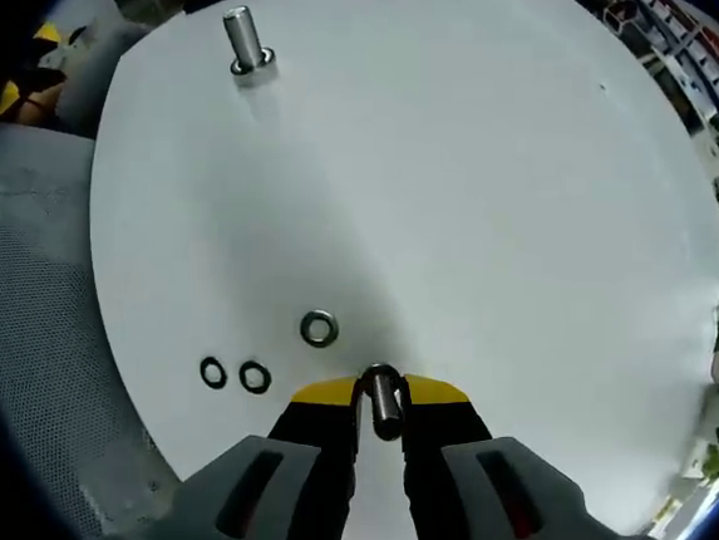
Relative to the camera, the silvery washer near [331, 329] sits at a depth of 13.5 centimeters.
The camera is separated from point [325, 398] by 8.8 centimeters.
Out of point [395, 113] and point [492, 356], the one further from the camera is point [395, 113].
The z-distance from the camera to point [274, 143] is 15.1 centimeters.
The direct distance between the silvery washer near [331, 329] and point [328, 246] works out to 4.4 centimeters.
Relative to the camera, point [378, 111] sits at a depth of 15.4 centimeters.
